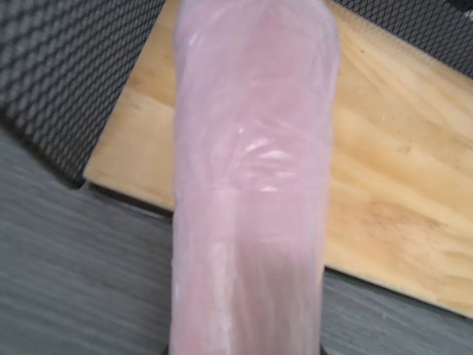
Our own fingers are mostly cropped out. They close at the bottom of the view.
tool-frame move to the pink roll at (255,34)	right by 0.2in, up by 3.6in, forward by 0.7in
